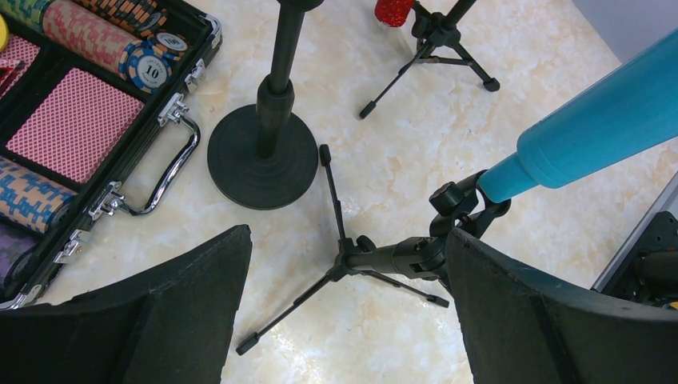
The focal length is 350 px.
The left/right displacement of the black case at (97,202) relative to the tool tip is 7.8 inches left.
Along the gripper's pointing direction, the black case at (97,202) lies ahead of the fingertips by 3.5 inches.
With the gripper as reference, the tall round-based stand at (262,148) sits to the left.
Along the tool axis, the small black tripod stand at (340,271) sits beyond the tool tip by 2.6 inches.
